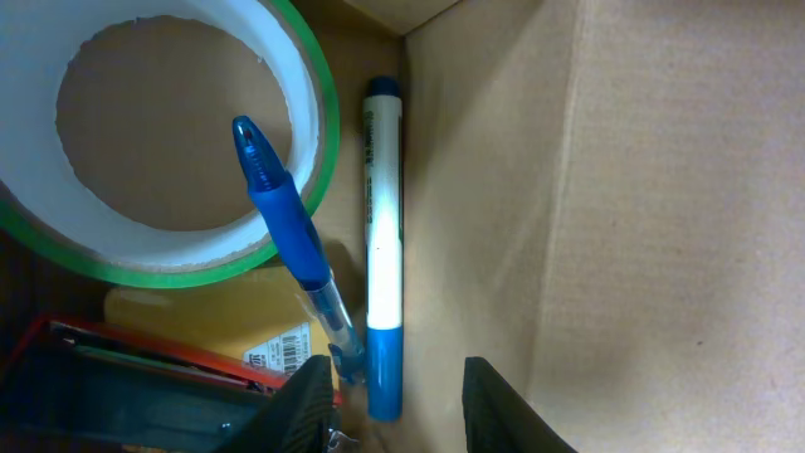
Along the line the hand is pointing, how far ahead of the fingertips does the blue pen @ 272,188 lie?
1.1 centimetres
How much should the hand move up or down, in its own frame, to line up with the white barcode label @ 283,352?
down by 3.9 centimetres
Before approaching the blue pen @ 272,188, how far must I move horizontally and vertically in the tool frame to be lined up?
left by 2.7 centimetres / up by 4.2 centimetres
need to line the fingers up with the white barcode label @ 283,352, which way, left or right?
left
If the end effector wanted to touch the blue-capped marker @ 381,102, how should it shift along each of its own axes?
left by 0.7 centimetres / up by 4.8 centimetres / forward by 9.5 centimetres
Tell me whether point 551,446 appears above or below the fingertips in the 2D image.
below
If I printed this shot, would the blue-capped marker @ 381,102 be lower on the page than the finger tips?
no
